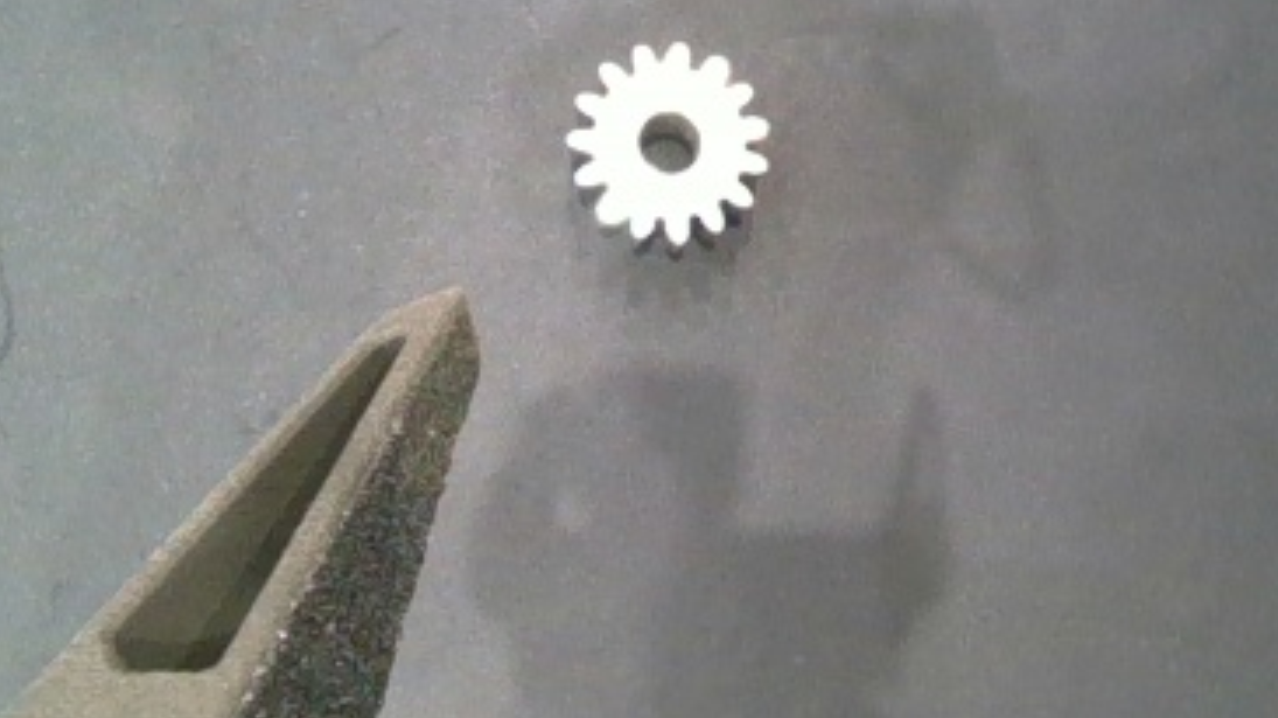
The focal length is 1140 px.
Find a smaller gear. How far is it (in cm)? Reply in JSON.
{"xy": [667, 145], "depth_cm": 31.1}
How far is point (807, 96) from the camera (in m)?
0.319
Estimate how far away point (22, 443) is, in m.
0.285
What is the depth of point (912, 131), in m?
0.324
